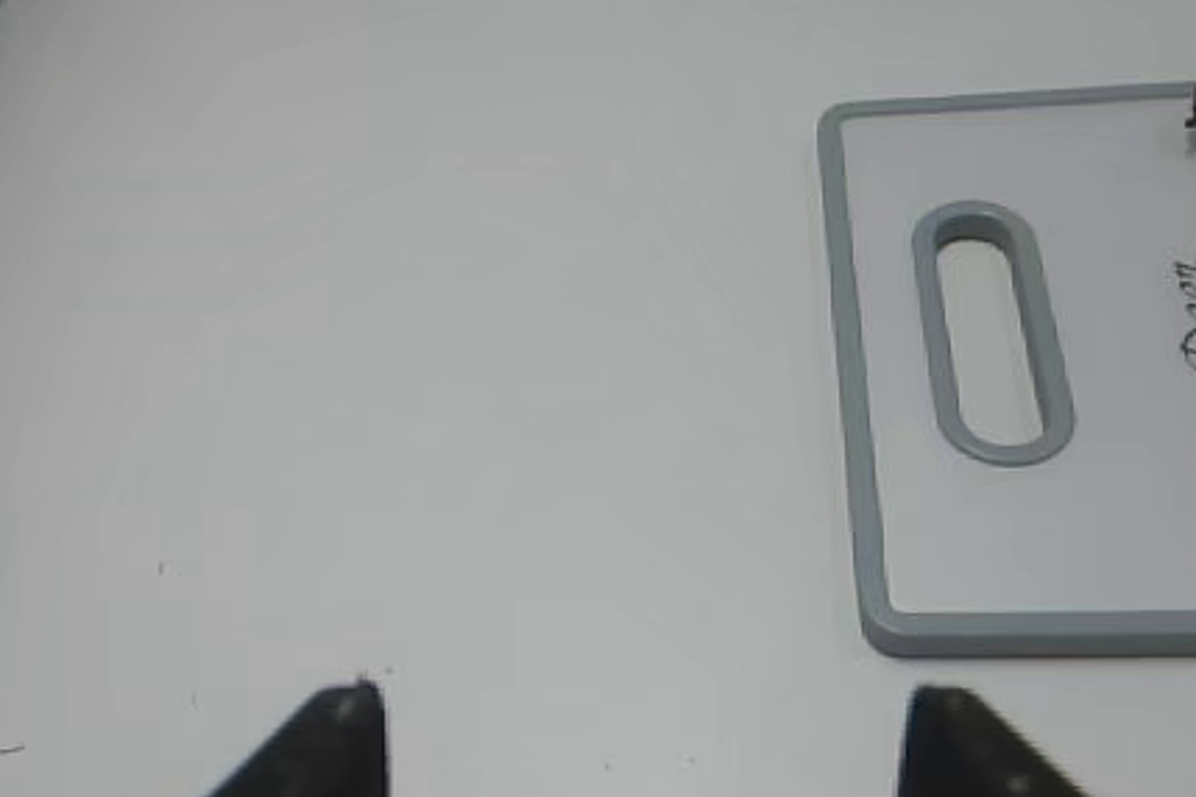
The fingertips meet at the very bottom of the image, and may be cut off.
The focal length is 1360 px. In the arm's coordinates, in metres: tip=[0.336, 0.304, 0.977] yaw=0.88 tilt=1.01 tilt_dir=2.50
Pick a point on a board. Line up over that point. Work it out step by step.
Board: pixel (1163, 497)
Going straight down, the gripper lands: below the picture
Error right in the picture ≈ 0.140 m
Error up in the picture ≈ 0.176 m
Picture right, in the arm's axes = (cos(yaw), sin(yaw)) = (cos(0.88), sin(0.88)) = (0.637, 0.771)
Picture up, in the arm's axes = (-sin(yaw), cos(yaw)) = (-0.771, 0.637)
Move = error right · picture right + error up · picture up = 0.140 · (0.637, 0.771) + 0.176 · (-0.771, 0.637) = (-0.047, 0.220) m
New position = tip + move = (0.336, 0.304) + (-0.047, 0.220) = (0.289, 0.524) m
Length of the move = √((-0.047)² + 0.220²) = 0.225 m
Lined up before moving (within 0.02 m)? 0.225 ≥ 0.02, so no
